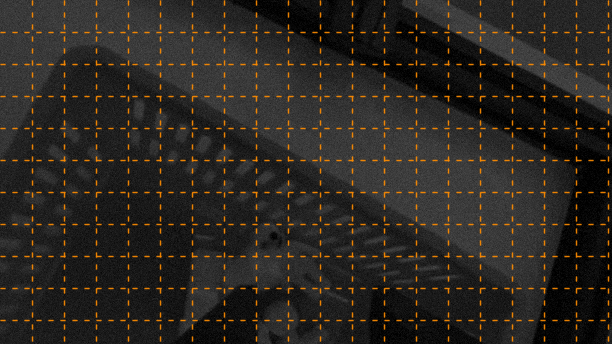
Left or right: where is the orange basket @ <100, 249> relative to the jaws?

Left

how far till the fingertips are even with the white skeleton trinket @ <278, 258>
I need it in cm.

6.5 cm

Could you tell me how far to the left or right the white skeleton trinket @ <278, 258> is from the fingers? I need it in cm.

Left by 1.1 cm

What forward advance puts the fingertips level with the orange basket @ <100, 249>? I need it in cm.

6.5 cm

